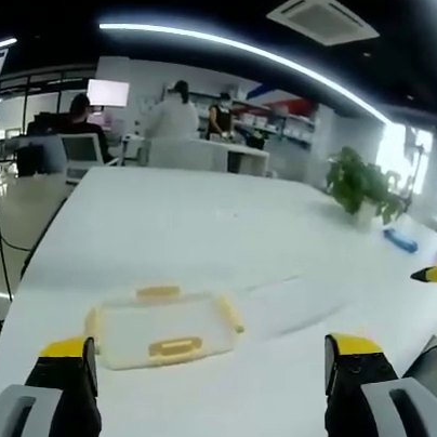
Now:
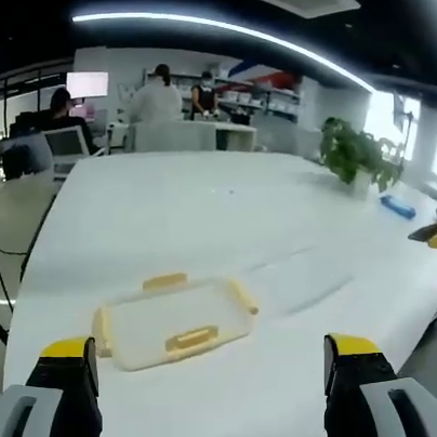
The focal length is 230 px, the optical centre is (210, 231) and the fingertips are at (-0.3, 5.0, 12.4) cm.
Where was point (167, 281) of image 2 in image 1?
[160, 292]
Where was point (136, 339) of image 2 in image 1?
[125, 341]
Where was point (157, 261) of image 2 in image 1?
[154, 272]
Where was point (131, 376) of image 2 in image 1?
[116, 376]
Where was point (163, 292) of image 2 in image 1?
[156, 303]
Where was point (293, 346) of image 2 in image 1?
[276, 366]
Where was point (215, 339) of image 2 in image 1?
[198, 350]
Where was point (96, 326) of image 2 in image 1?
[89, 325]
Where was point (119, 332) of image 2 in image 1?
[109, 333]
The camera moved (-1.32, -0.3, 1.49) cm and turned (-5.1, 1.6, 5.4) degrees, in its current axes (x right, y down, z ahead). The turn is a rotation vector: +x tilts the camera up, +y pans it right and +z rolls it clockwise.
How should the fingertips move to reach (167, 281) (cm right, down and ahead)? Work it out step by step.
Match in image 1: (160, 292)
Lens distortion: small
Corrected for the turn = (160, 292) rotated by (5.1, -1.6, -5.4) degrees = (159, 275)
Disparity in x = 159 - 167 = -8 px, too small to triangulate
Depth ~ 29.5 cm
Right of the camera ~ -5.7 cm
Down from the camera ~ 6.6 cm
From the fingertips = (right, down, depth) - fingertips = (-5.7, 6.6, 29.5) - (-0.3, 5.0, 12.4) = (-5.4, 1.6, 17.1) cm
Between the fingers? no
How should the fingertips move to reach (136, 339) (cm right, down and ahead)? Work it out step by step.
Match in image 1: (125, 341)
Lens distortion: too large to triangulate
Depth ~ 23.6 cm
Right of the camera ~ -8.5 cm
Down from the camera ~ 12.4 cm
From the fingertips = (right, down, depth) - fingertips = (-8.5, 12.4, 23.6) - (-0.3, 5.0, 12.4) = (-8.2, 7.4, 11.2) cm
Between the fingers? no
